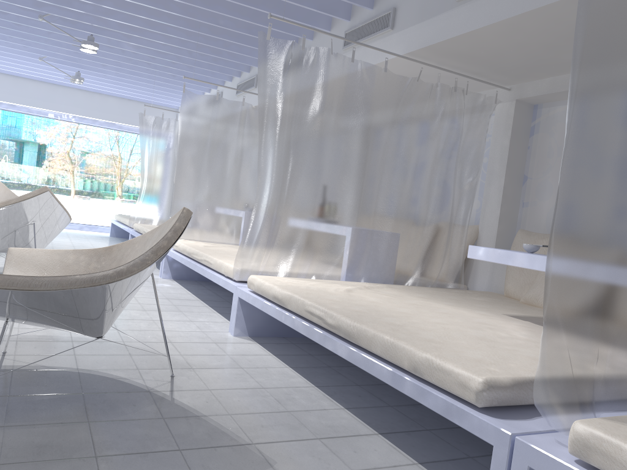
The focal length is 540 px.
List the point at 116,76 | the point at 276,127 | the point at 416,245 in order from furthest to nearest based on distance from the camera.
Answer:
the point at 116,76, the point at 416,245, the point at 276,127

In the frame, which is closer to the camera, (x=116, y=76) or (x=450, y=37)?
(x=450, y=37)

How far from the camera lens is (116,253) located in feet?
8.48

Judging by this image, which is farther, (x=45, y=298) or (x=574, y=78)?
(x=45, y=298)

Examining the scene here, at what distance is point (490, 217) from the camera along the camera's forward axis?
427 cm

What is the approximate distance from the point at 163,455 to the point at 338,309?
0.98 m

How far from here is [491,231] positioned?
425 cm

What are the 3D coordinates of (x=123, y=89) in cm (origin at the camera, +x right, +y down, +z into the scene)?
(-316, -243, 903)

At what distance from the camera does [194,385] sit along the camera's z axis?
234 centimetres

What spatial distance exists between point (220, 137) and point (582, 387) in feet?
15.1

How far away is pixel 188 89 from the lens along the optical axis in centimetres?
848

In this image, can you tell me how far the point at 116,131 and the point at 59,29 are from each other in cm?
599

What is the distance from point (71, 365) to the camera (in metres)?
2.40

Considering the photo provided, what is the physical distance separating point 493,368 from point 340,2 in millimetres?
3680

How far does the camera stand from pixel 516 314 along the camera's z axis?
2.94 m

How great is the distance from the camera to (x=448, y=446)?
2041 millimetres

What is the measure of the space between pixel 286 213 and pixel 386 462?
6.34 feet

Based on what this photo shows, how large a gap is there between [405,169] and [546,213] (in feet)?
3.79

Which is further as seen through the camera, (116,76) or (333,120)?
(116,76)

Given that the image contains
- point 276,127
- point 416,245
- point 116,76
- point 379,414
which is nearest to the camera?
point 379,414

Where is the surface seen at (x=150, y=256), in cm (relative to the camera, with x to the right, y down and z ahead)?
(-62, 8, 205)

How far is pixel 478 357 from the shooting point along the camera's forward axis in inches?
70.7

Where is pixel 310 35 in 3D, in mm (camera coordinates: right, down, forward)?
(-32, -1892, 5156)
